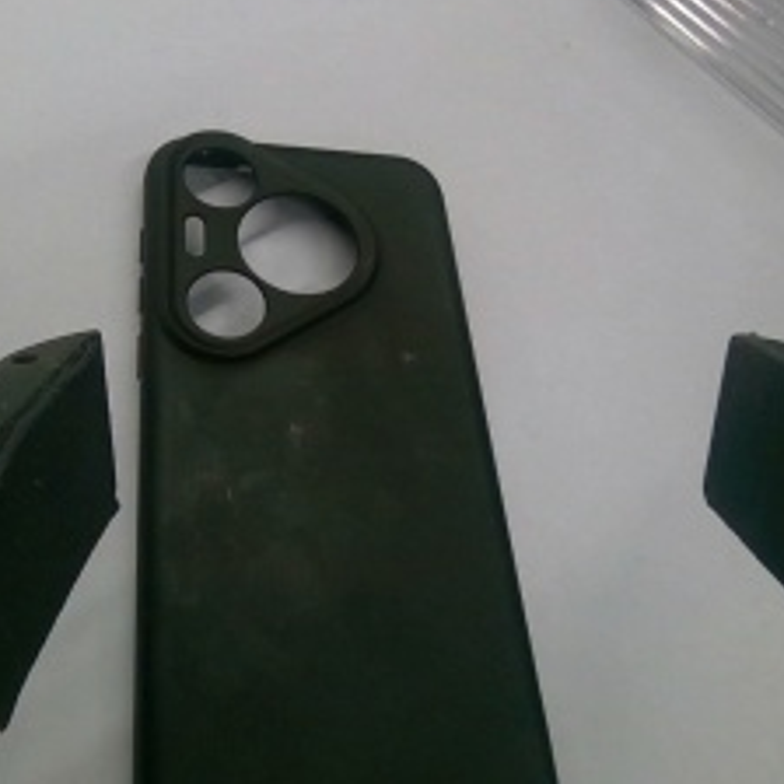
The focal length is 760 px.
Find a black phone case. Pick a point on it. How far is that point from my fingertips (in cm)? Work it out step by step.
Where the fingertips would meet: pixel (400, 377), depth: about 11.2 cm
Black phone case: pixel (334, 659), depth: about 14.4 cm
Ahead = object depth - fingertip depth = 14.4 - 11.2 = 3.2 cm
Right of the fingertips: about -1.0 cm
Down from the fingertips: about 5.4 cm
Total distance = sqrt(ahead^2 + right^2 + down^2) = sqrt(3.2^2 + (-1.0)^2 + 5.4^2) = 6.4 cm
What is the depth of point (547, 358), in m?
0.199
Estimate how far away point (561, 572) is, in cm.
17.2
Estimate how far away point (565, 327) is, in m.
0.205
